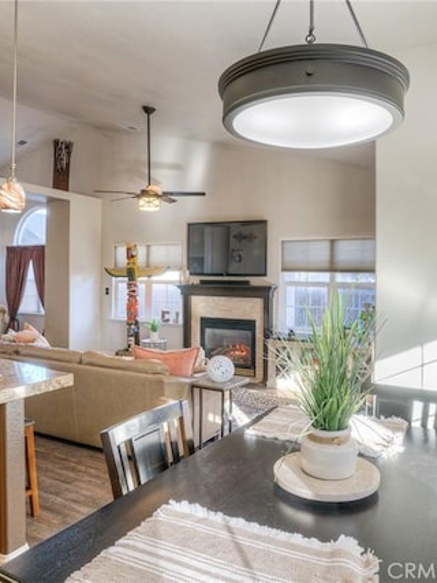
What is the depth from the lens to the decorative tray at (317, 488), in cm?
136.3
